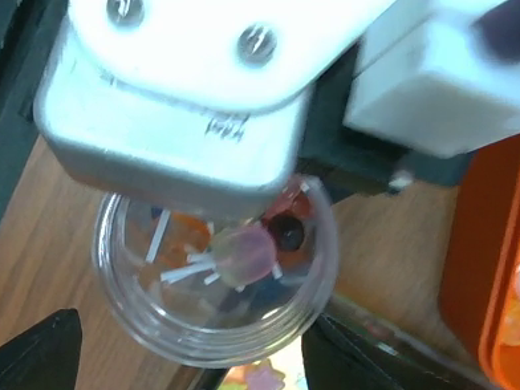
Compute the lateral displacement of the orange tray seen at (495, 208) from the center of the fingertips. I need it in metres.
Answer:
right 0.122 m
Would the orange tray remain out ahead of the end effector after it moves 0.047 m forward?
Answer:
yep
